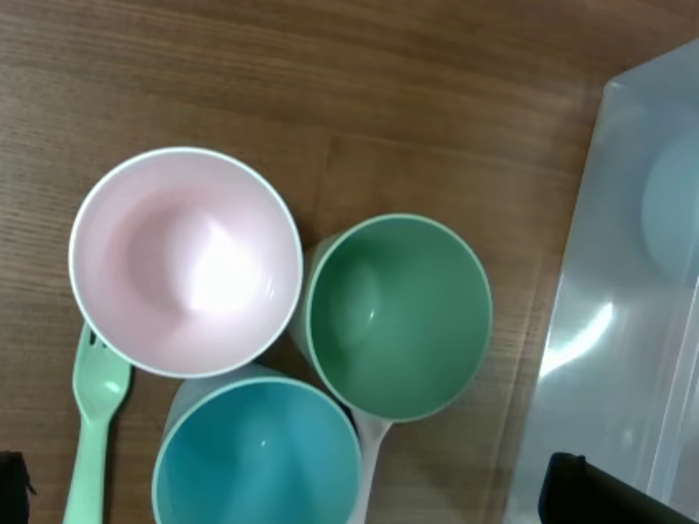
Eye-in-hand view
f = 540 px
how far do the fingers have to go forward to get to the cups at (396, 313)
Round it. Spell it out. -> Sixteen centimetres
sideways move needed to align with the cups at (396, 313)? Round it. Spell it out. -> Five centimetres right
